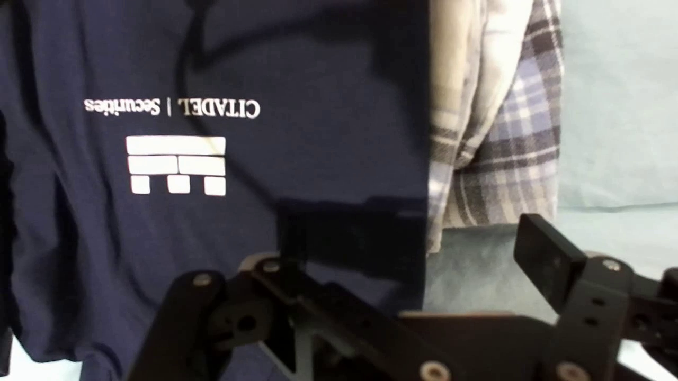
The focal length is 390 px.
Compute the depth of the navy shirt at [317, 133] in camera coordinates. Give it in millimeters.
About 168 millimeters.
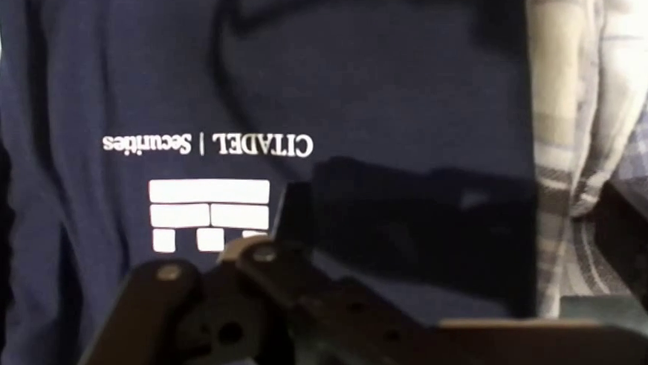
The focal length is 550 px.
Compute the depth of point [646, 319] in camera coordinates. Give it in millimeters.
About 194 millimeters.
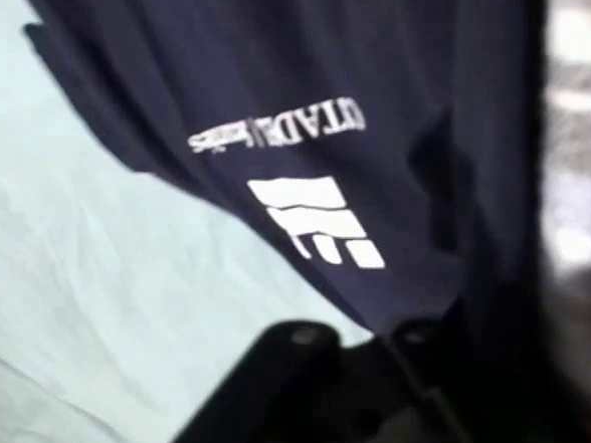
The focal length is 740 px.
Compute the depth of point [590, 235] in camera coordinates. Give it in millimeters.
About 95 millimeters.
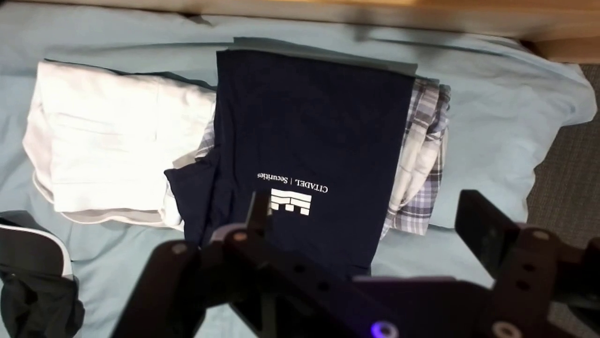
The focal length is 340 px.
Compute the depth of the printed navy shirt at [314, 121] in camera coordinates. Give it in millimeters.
About 373 millimeters.
